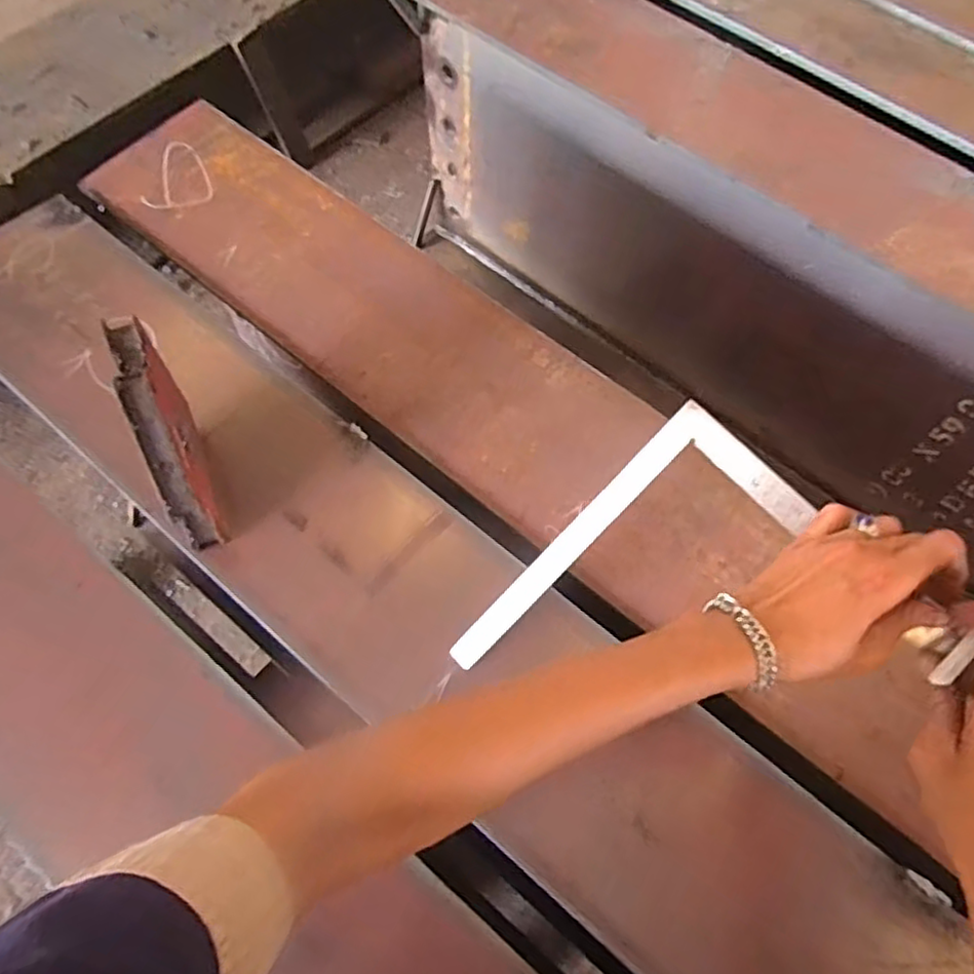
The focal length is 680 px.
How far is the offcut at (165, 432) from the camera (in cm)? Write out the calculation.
Endpoints: (117, 318), (215, 545)
Real size ≈ 20.0 cm
Size in the image = √((215 − 117)² + (545 − 318)²) = 247 px
Depth = focal length × real size ÷ size in the image = 680 × 20.0 ÷ 247 = 55.1 cm
